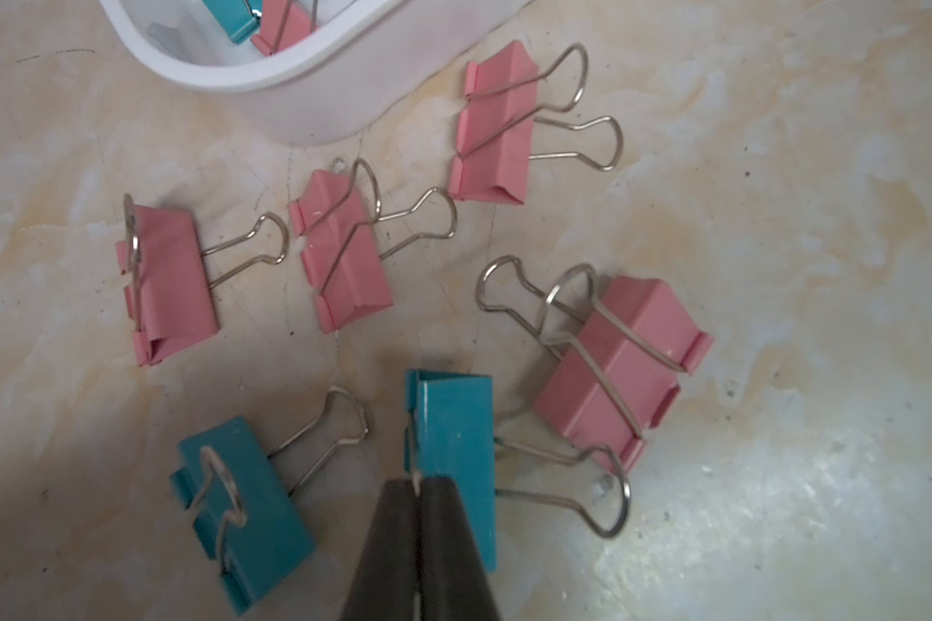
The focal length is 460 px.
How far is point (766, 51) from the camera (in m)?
0.163
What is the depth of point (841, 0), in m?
0.162
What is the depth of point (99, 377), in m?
0.186
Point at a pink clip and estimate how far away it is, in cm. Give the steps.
Position in the image: (607, 396)
Endpoints: (534, 407), (618, 277)
Span in pixels = √((618 − 534)² + (407 − 277)²) = 155 px
Physical span ≈ 4.7 cm
Depth = focal length × physical span ÷ span in pixels = 460 × 4.7 ÷ 155 = 13.9 cm
